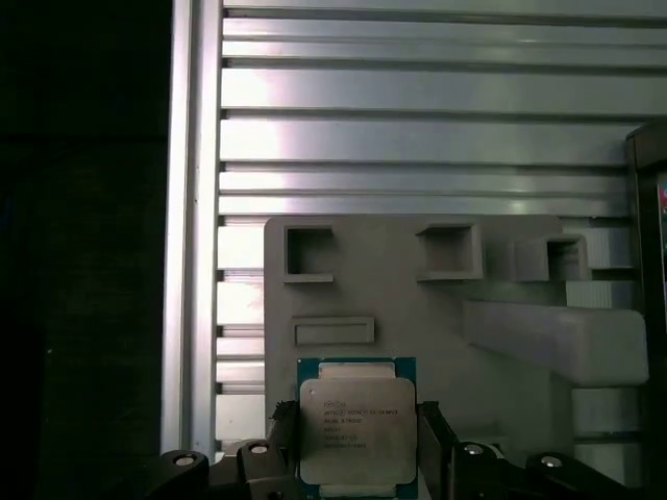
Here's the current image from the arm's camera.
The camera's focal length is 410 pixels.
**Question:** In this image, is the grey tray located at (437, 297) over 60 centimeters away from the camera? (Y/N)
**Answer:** N

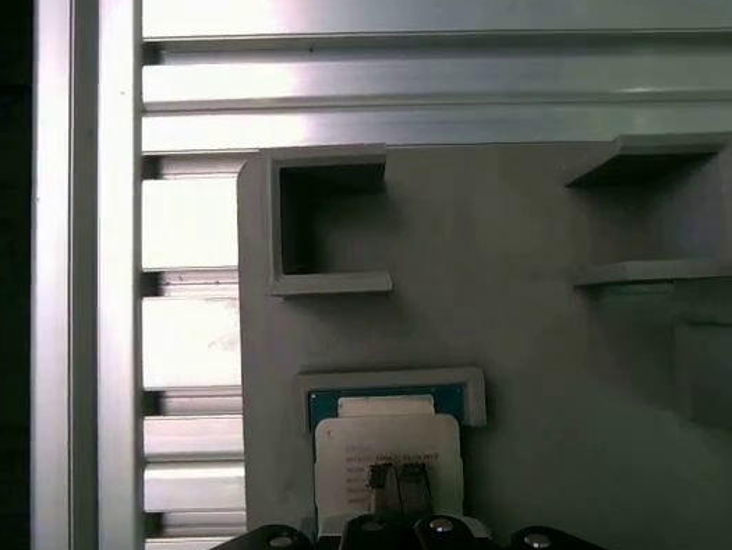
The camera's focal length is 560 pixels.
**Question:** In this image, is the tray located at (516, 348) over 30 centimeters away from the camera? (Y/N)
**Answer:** N

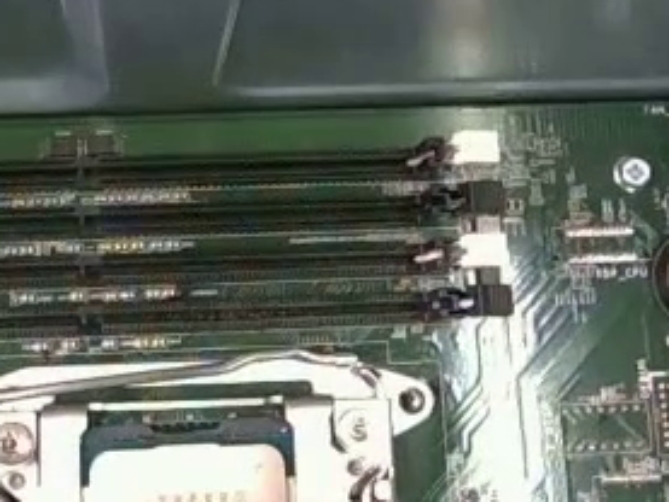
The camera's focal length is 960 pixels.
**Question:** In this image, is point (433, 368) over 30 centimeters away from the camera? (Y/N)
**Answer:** N

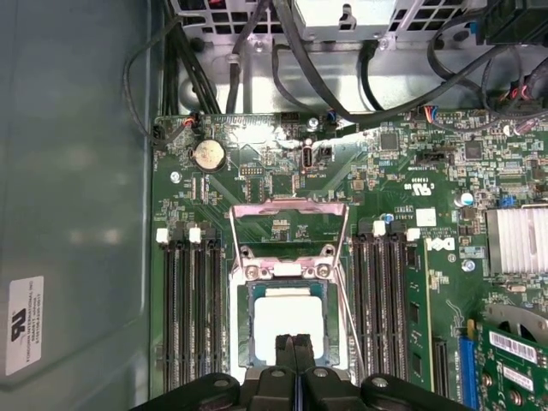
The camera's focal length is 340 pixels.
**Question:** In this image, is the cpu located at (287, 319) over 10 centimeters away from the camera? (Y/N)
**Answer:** Y

